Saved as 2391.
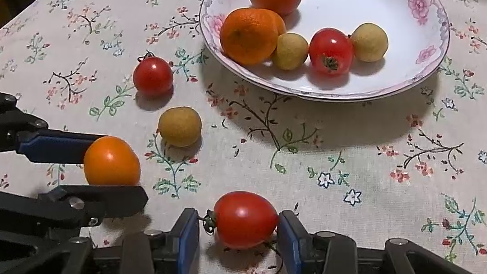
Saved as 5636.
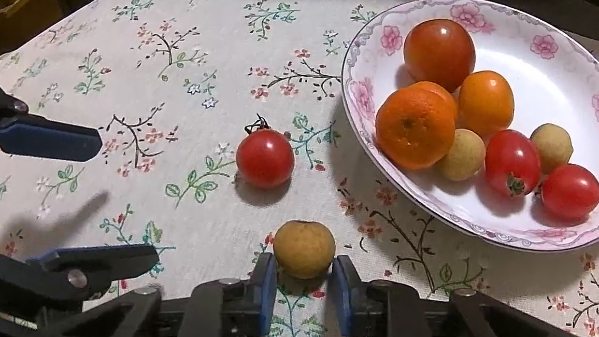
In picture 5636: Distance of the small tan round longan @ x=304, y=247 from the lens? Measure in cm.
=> 14.1 cm
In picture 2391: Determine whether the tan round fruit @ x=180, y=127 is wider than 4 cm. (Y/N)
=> N
